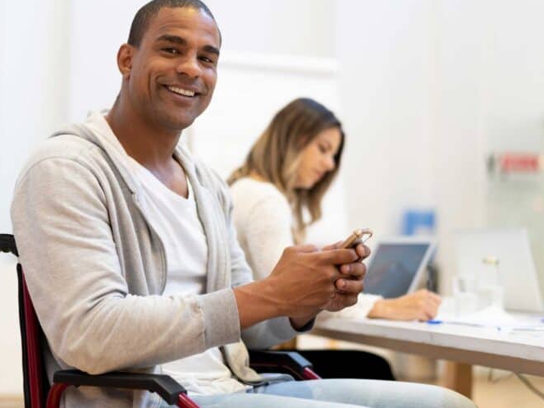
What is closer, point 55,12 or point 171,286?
point 171,286

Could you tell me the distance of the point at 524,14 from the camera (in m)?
6.93

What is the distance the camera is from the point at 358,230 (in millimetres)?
1586

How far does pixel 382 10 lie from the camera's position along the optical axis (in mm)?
6852

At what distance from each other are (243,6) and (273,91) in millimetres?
1212

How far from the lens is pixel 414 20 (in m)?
6.98

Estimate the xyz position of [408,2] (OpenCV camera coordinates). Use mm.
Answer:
(1025, -1515, 6946)

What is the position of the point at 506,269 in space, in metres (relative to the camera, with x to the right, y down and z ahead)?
(0.72, 0.20, 2.86)

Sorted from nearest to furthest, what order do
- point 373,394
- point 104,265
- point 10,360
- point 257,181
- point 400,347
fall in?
point 104,265 < point 373,394 < point 400,347 < point 257,181 < point 10,360

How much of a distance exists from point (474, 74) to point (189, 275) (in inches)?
215

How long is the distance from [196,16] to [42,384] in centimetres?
74

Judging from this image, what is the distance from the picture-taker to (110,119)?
1.80m

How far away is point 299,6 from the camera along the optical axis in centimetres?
661

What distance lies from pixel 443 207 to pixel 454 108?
2.44ft

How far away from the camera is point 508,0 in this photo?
6927mm

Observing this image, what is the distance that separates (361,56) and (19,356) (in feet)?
10.9

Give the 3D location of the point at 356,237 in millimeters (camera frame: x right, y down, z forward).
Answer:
(142, 57, 1551)

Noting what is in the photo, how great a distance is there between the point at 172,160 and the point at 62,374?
580 millimetres

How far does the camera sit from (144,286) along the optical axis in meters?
1.63

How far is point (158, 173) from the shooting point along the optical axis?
1813 mm

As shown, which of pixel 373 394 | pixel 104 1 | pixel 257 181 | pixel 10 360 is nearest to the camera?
pixel 373 394

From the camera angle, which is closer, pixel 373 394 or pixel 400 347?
pixel 373 394
